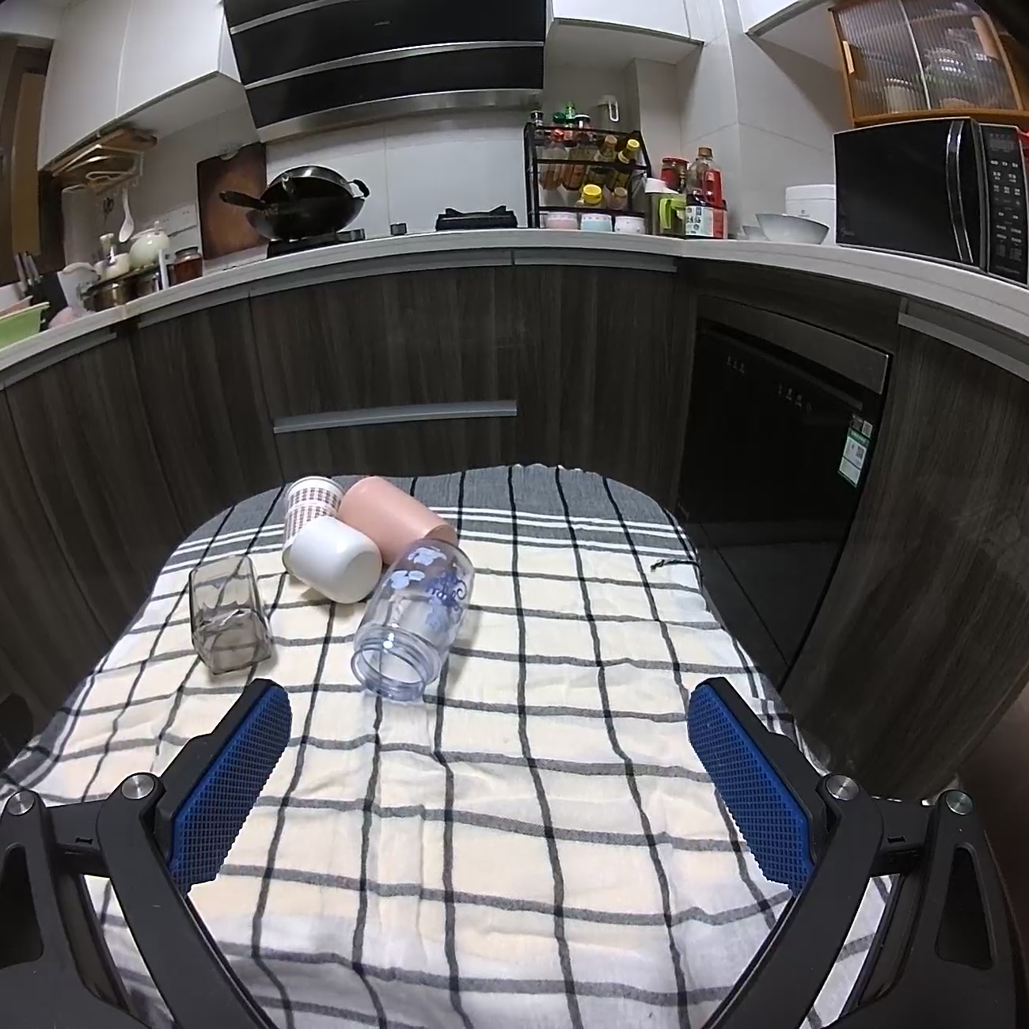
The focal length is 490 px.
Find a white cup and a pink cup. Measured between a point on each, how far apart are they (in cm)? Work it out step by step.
White cup: pixel (332, 559), depth: about 40.3 cm
Pink cup: pixel (377, 509), depth: about 45.0 cm
Offset in the image plane: about 5.4 cm
Depth offset = 45.0 - 40.3 = 4.7 cm
Total distance = sqrt(offset in the image plane^2 + depth offset^2) = sqrt(5.4^2 + 4.7^2) = 7.2 cm
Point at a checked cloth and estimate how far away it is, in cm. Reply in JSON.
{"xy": [518, 848], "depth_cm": 23.6}
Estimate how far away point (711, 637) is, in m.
0.371
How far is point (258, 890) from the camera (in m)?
0.205
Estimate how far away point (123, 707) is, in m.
0.312
